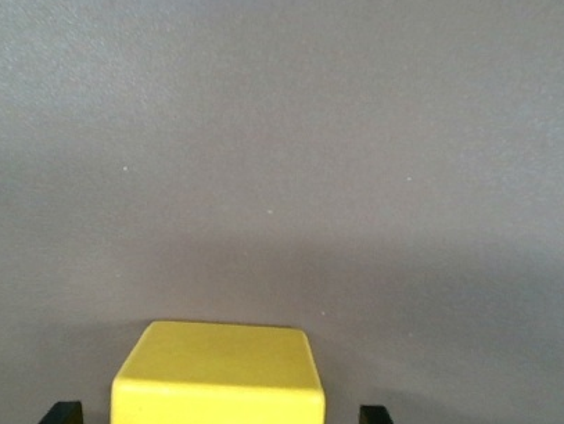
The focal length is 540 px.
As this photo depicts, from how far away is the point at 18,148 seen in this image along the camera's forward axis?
159 mm

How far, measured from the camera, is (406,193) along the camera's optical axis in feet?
0.543

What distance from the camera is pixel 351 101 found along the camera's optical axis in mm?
162

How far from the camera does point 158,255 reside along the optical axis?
0.164 meters

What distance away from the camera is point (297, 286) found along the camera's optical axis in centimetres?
16.7

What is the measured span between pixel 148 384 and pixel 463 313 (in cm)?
10.0

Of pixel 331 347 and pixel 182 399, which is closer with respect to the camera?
pixel 182 399

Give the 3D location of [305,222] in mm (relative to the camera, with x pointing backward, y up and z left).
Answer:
(-165, -3, -7)

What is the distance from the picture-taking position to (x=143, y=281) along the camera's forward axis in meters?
0.165

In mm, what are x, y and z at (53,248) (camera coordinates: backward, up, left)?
(-162, -11, 71)

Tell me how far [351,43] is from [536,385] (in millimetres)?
123

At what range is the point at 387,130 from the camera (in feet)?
0.536

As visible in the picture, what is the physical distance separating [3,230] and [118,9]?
0.248 feet

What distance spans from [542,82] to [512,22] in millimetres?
20

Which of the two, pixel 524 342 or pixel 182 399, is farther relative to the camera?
pixel 524 342

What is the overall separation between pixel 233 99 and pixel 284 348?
75 millimetres

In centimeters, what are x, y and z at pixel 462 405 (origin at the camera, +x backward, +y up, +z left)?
(-17.2, -6.2, -5.8)

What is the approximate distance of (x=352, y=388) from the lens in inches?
6.72

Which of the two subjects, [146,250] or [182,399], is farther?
[146,250]

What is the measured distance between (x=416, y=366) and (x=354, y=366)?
0.065 ft

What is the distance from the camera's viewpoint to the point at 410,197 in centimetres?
16.6
